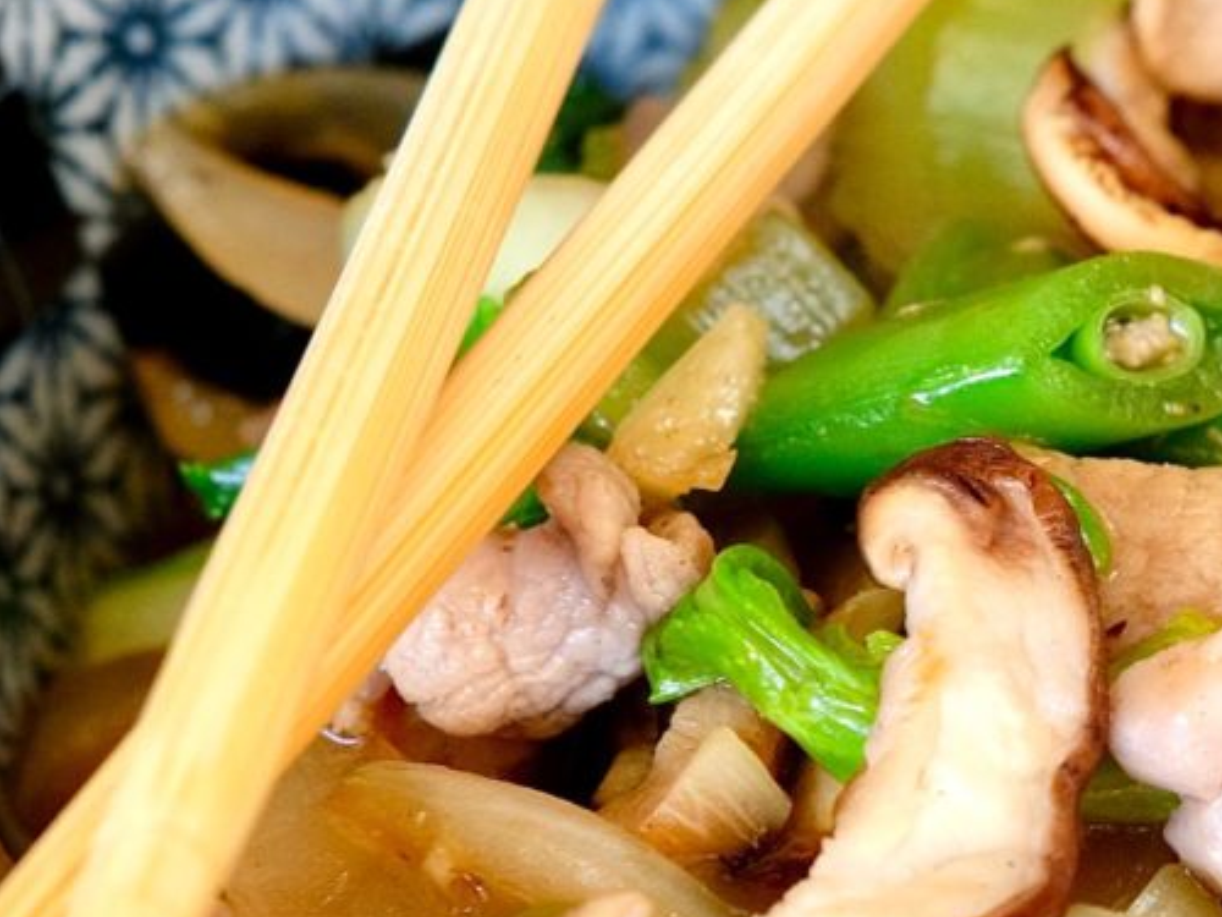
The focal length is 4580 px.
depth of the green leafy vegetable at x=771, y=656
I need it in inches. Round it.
12 inches
